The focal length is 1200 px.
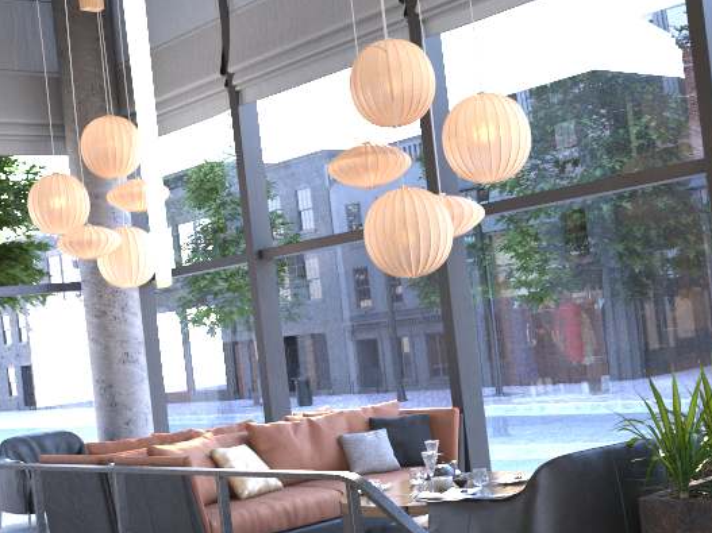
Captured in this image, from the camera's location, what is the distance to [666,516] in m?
4.63

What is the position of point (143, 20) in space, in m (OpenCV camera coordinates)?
(-0.49, -0.57, 2.76)

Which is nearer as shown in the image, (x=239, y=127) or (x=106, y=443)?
(x=106, y=443)

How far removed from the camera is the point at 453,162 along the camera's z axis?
635cm

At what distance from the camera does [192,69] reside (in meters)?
9.93

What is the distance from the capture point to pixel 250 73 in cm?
936

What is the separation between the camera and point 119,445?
7.37 m

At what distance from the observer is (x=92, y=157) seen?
8.94m

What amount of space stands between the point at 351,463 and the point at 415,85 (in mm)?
2526

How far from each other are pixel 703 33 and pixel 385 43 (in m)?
1.69

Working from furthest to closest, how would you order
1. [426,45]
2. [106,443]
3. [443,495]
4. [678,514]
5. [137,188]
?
[137,188], [426,45], [106,443], [443,495], [678,514]

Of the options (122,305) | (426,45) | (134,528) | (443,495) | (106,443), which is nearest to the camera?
(443,495)

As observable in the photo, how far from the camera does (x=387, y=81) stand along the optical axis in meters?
6.34

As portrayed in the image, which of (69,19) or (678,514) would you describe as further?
(69,19)

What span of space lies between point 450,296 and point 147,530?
2523 mm

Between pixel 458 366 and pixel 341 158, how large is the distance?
1973 millimetres

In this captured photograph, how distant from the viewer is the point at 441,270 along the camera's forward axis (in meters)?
7.97

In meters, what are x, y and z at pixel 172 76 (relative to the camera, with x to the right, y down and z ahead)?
(-1.56, -1.61, 10.16)

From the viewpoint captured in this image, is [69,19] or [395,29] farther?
[69,19]

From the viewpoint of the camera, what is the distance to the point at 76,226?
9.11m

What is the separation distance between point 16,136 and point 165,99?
1423 millimetres

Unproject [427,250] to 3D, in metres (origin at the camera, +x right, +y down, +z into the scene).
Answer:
(0.36, -0.08, 6.14)

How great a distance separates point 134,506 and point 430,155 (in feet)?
9.84
